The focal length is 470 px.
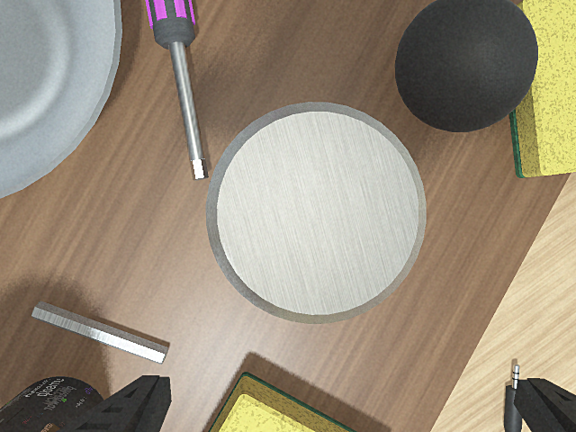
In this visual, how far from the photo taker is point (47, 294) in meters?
0.26

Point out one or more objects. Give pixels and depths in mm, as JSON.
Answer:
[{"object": "ball", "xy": [466, 63], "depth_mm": 202}, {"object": "screwdriver", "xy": [175, 38], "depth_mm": 239}, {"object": "plug", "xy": [509, 409], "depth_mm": 268}, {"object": "can", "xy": [316, 212], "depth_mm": 153}, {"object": "bowl", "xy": [8, 92], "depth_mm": 249}]

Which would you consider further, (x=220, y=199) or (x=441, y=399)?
(x=441, y=399)

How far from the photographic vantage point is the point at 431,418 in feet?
0.89

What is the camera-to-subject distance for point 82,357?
0.847 feet

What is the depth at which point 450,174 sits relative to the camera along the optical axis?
0.879 feet

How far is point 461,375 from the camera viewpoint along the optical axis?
10.78 inches

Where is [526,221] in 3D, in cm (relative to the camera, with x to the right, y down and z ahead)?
(13.9, 0.3, 27.1)

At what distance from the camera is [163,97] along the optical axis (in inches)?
10.14

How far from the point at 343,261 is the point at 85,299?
0.545 ft

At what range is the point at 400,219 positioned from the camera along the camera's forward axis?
0.508ft

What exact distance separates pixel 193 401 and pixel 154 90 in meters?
0.17

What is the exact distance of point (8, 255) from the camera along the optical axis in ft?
0.84

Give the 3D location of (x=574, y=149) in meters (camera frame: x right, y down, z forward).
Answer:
(0.150, -0.035, 0.243)

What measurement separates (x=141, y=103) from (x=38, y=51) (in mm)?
57

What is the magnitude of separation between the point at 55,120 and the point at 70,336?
11.4 centimetres
